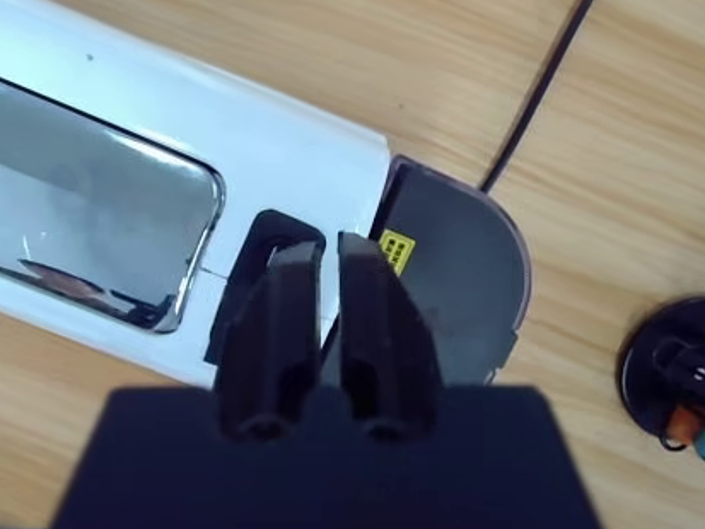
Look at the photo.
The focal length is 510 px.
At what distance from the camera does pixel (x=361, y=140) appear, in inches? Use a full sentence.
The camera sees pixel (x=361, y=140) at a depth of 6.2 inches.

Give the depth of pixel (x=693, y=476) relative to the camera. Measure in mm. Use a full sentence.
Looking through the camera, pixel (x=693, y=476) is about 399 millimeters away.

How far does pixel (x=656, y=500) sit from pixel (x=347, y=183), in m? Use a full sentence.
Pixel (x=656, y=500) lies at a distance from pixel (x=347, y=183) of about 0.410 meters.

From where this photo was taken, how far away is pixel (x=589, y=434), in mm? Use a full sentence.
In camera coordinates, pixel (x=589, y=434) has a depth of 390 millimeters.

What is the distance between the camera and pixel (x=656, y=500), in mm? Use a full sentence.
The distance between the lens and pixel (x=656, y=500) is 402 millimeters.

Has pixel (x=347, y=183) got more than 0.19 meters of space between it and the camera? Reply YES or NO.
NO.

